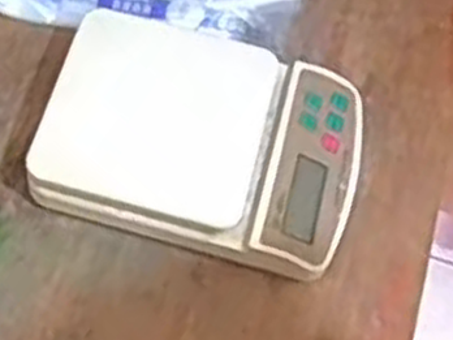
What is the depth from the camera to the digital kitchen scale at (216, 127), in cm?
69.9
